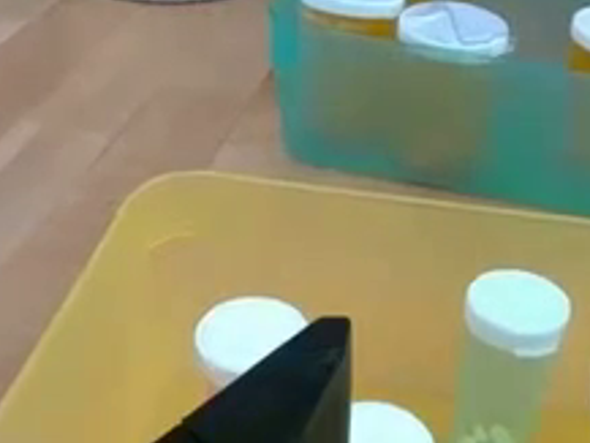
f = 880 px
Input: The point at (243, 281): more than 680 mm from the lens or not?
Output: No.
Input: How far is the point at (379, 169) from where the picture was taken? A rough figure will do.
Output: Around 391 mm.
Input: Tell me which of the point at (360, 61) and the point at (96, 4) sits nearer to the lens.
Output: The point at (360, 61).
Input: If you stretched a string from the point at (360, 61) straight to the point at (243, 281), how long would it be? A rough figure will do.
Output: Around 125 mm.
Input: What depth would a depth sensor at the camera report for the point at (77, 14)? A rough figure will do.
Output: Around 525 mm.
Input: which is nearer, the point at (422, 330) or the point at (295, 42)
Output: The point at (422, 330).
